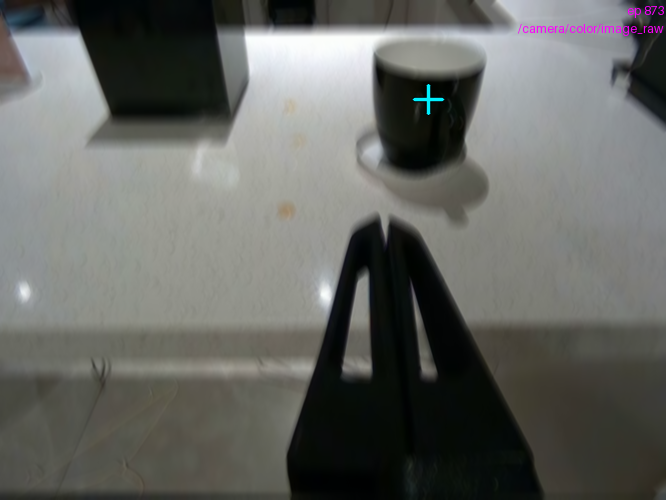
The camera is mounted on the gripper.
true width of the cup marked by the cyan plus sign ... 84 mm.
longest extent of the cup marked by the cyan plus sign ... 120 mm.
